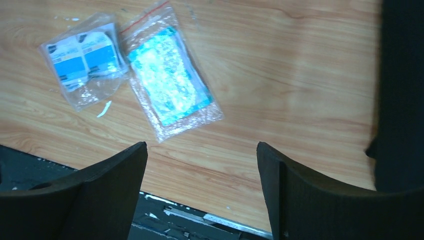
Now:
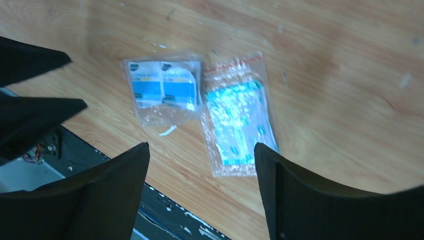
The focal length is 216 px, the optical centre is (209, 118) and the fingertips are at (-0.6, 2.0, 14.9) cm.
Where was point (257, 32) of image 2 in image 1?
out of view
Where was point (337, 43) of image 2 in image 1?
out of view
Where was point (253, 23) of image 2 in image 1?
out of view
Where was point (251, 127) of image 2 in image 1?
[177, 75]
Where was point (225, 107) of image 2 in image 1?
[148, 63]
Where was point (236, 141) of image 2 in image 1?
[168, 95]
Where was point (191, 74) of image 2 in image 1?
[106, 35]
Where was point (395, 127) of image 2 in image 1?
[298, 34]
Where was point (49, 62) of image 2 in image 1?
out of view
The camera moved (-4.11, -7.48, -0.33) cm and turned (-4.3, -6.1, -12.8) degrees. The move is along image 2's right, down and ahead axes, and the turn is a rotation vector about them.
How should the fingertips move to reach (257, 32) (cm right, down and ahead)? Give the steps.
In image 1: out of view, so can't triangulate
Depth: about 19.9 cm
Right of the camera = (x - centre x) * depth / focal length = (257 - 209) * 19.9 / 216 = 4.4 cm
Down from the camera = (y - centre y) * depth / focal length = (32 - 118) * 19.9 / 216 = -7.9 cm
Offset = (right, down, depth) - fingertips = (4.4, -7.9, 19.9) - (-0.6, 2.0, 14.9) = (5.0, -9.9, 5.0) cm
Between the fingers? no
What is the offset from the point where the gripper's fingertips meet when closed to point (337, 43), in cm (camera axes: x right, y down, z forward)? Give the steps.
In image 1: out of view, so can't triangulate
Depth: about 17.6 cm
Right of the camera: about 10.6 cm
Down from the camera: about -6.2 cm
Offset = (right, down, depth) - fingertips = (10.6, -6.2, 17.6) - (-0.6, 2.0, 14.9) = (11.2, -8.2, 2.7) cm
Between the fingers? no
